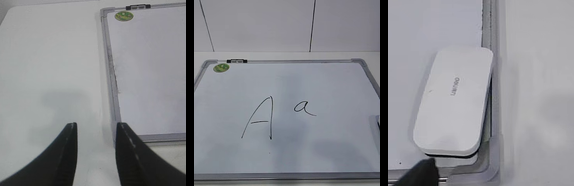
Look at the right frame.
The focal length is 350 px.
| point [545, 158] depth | 342 mm |
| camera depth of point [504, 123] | 372 mm |
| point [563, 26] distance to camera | 460 mm |
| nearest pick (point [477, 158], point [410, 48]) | Point [477, 158] |
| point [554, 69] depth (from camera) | 414 mm |
